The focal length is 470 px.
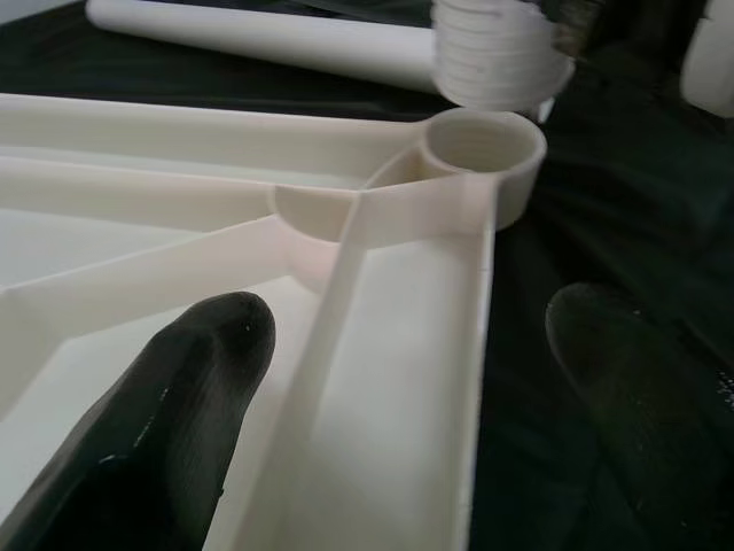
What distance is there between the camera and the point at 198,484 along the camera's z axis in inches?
2.62

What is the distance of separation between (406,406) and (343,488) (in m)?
0.04

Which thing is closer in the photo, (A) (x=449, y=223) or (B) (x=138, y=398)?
(B) (x=138, y=398)

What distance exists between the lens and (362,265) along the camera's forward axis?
20.7 cm

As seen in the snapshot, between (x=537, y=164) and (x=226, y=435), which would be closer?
(x=226, y=435)

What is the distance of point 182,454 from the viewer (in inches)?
2.45

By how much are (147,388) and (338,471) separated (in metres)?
0.10

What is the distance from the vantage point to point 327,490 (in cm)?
14.7

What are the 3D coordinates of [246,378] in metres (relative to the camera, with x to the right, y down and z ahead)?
(-0.023, 0.020, 0.086)

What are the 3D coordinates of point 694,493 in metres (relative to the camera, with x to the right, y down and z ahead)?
(0.044, 0.029, 0.061)

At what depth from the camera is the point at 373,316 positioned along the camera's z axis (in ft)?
0.63

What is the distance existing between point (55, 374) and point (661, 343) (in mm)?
213

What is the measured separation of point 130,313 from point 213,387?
146 millimetres

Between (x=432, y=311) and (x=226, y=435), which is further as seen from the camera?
(x=432, y=311)

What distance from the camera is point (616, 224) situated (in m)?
0.24

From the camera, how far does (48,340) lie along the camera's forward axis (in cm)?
19.1

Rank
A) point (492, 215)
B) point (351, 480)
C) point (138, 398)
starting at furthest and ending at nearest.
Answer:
point (492, 215), point (351, 480), point (138, 398)

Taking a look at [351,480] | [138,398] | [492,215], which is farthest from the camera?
[492,215]

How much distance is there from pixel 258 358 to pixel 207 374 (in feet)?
0.07

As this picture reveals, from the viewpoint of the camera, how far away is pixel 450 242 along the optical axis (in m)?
0.21

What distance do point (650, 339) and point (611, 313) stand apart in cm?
1.1

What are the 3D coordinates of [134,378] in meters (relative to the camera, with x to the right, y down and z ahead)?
(-0.033, 0.015, 0.065)

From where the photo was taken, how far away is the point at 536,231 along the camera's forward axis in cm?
23.9
